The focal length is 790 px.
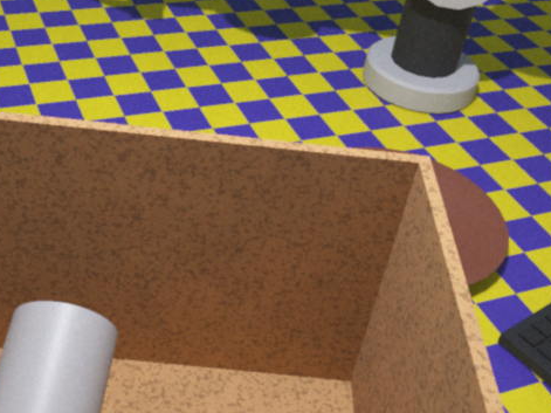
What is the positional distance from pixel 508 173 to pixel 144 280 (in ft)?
1.635

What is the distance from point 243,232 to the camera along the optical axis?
21.24 inches

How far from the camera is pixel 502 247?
2.534 ft

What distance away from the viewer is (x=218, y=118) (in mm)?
911

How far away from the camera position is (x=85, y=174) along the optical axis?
1.661ft

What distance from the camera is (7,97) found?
885 mm

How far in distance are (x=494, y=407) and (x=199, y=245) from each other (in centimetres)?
24.5

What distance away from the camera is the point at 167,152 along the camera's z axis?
496 mm

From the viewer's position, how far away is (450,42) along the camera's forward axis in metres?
0.956

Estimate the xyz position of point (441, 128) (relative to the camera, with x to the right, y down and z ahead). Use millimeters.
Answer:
(198, -94, 962)

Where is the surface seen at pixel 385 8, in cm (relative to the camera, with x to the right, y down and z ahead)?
(16.6, -30.0, 120.8)

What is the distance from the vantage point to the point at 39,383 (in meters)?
0.444

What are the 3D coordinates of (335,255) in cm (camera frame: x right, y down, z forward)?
(4.1, 3.4, 55.4)

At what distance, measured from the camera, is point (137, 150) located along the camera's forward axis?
19.47 inches
